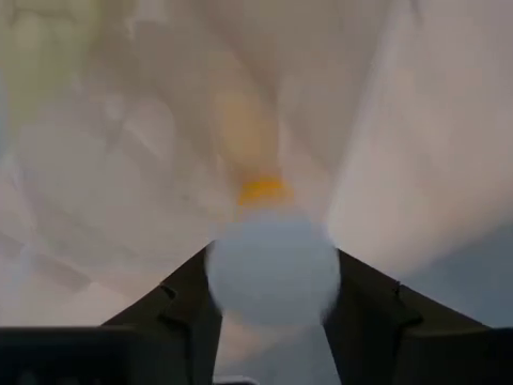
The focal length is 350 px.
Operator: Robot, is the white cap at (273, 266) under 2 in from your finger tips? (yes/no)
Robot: yes
